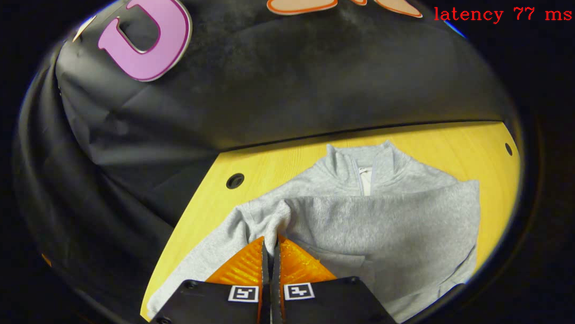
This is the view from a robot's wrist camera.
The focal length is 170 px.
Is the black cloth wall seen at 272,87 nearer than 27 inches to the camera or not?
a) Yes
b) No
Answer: a
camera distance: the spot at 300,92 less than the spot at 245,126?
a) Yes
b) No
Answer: a
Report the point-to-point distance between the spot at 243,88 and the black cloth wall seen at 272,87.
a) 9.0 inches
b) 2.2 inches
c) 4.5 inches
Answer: b
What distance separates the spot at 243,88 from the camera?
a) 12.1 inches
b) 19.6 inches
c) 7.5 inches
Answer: a
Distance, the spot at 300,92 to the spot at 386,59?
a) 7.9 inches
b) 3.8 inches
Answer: a
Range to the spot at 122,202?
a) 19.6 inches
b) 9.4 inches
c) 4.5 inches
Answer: a
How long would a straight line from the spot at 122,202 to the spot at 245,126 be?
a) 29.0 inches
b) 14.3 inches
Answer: a
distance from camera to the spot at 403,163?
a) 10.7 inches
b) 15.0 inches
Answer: a
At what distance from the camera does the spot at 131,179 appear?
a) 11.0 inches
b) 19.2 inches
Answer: b
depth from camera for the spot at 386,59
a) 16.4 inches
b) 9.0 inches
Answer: b
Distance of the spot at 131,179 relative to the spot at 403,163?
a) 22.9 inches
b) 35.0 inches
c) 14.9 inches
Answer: b
